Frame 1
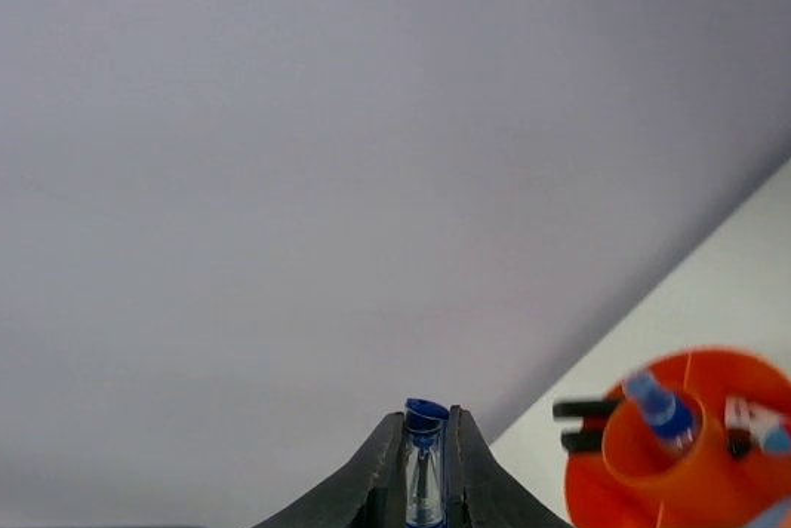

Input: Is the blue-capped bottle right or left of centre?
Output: Right
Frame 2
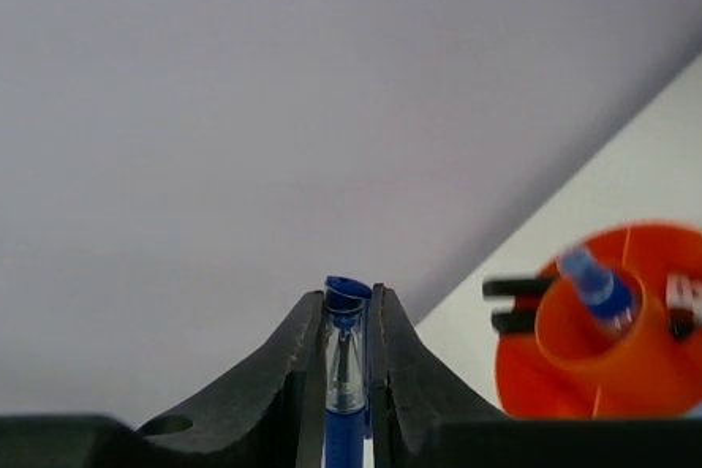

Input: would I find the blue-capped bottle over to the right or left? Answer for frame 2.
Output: Right
